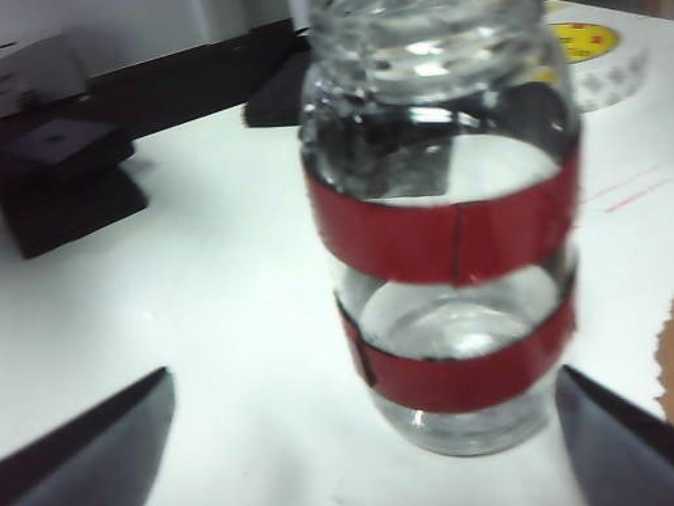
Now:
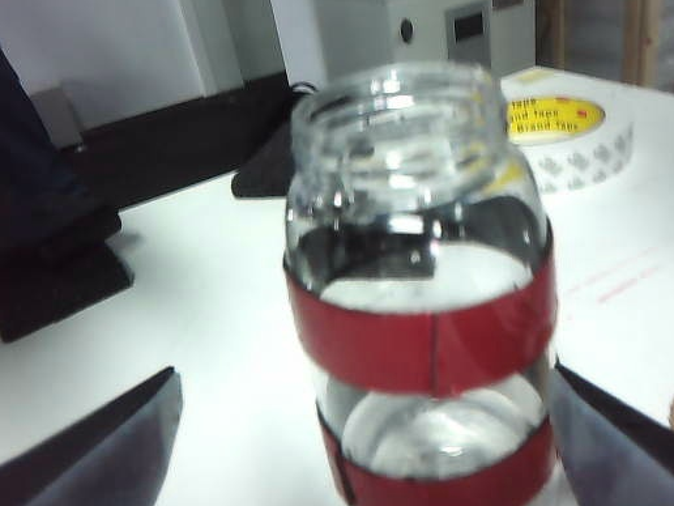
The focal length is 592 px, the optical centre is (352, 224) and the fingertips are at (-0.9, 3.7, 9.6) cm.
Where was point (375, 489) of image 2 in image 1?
[395, 369]
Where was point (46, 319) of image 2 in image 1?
[67, 236]
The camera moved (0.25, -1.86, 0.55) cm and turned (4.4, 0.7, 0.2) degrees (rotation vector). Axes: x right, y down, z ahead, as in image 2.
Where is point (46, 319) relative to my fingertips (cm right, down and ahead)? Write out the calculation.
In image 1: (67, 236)
Lens distortion: small
With the camera's turn undone = (67, 236) rotated by (-4.4, -0.7, -0.2) degrees = (57, 283)
Disparity in y = 283 − 319 = -36 px
Pixels from centre = 283 − 224 = 59 px
Depth = (focal length × move down − pixels from centre × move ahead) ÷ disparity = (592 × (-1.86) − 59 × 0.55) ÷ (-36) = (-1101.12 − 32.45) ÷ (-36) = -1133.57 ÷ (-36) = 31.5 cm
Right of the camera = (x − centre x) × depth ÷ focal length = (46 − 352) × 31.5 ÷ 592 = -16.3 cm
Down from the camera = (y − centre y) × depth ÷ focal length = (319 − 224) × 31.5 ÷ 592 = 5.1 cm
Offset = (right, down, depth) − fingertips = (-16.3, 5.1, 31.5) − (-0.9, 3.7, 9.6) = (-15.4, 1.4, 21.9) cm
If I closed now, would that point be between the fingertips? no
